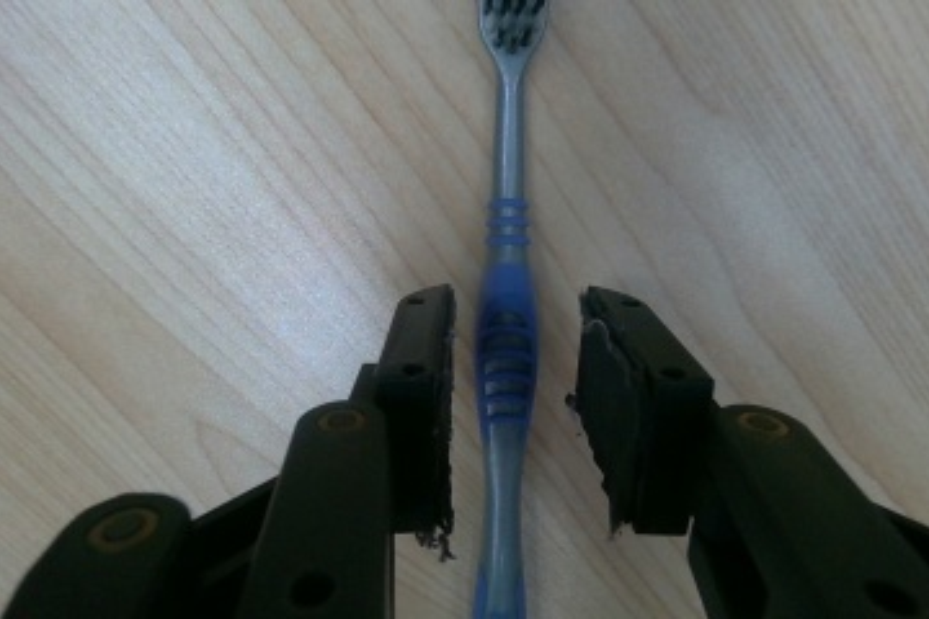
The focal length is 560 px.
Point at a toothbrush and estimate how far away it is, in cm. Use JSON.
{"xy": [504, 398], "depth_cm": 11.4}
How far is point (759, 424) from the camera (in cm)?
7.0
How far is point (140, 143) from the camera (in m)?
0.112
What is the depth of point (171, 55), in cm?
10.8
